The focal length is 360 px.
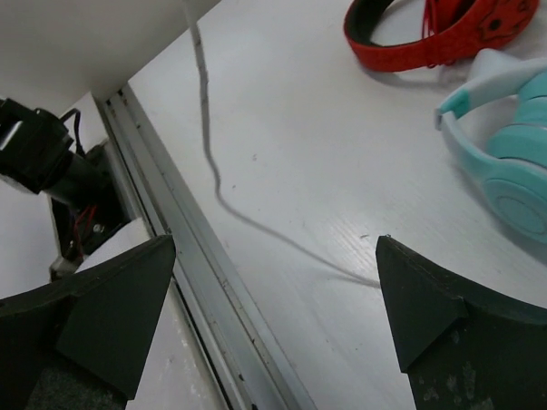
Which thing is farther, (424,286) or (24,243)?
(24,243)

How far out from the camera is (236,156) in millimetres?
416

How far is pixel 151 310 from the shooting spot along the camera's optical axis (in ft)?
0.42

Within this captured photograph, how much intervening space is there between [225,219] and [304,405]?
0.19 meters

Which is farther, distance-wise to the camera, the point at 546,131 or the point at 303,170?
the point at 303,170

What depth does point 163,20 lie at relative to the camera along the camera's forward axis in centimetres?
67.4

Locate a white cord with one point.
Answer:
(208, 147)

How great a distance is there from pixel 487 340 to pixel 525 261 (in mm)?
208

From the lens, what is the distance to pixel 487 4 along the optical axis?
10.62 inches

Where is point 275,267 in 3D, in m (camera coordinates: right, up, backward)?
(0.002, -0.055, -0.319)

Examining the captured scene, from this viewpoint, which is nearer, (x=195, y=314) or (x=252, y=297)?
(x=252, y=297)

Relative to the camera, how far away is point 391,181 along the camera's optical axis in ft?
1.00

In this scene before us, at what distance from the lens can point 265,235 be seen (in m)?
0.34

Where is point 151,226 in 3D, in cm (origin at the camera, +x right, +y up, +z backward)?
(-14.4, -2.5, -42.9)

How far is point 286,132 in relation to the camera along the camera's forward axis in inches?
15.61

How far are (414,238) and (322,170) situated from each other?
0.11 meters

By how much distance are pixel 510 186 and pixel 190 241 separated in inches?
11.66

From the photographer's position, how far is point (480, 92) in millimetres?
244
